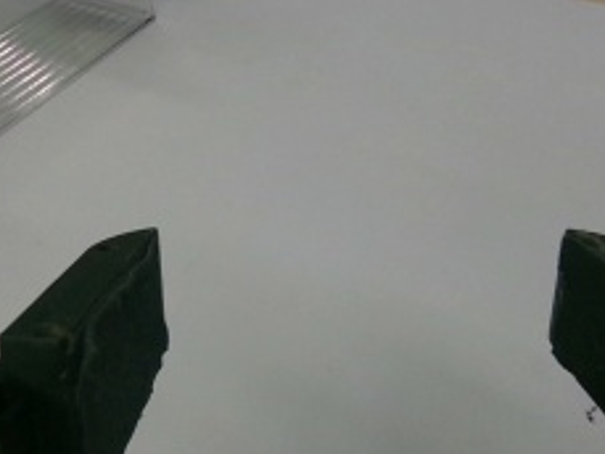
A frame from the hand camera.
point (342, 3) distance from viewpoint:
38 cm
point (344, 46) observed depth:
35 cm
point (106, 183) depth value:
29 cm
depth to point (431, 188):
27 cm
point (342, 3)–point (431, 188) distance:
18 cm
